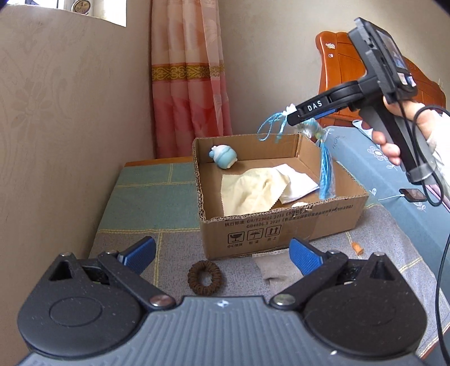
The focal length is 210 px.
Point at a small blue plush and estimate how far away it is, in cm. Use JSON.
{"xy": [223, 155], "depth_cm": 40.8}
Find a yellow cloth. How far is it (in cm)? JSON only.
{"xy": [247, 189], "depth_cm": 35.7}
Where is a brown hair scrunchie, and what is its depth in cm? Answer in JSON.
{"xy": [205, 278], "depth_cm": 25.1}
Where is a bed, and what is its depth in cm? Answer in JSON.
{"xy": [399, 174], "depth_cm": 69.2}
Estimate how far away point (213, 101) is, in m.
0.815
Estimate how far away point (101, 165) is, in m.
0.364
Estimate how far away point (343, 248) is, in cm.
28.4
